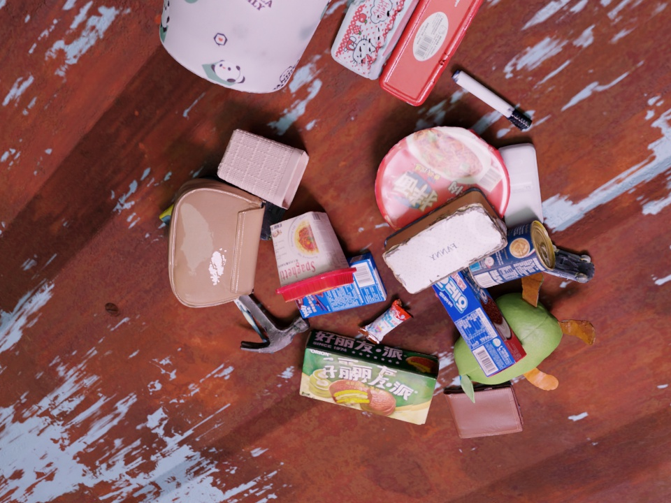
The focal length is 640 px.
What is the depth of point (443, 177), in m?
0.915
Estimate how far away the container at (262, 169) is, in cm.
97.8
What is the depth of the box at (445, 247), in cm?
93.2
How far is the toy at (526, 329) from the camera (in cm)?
103.9
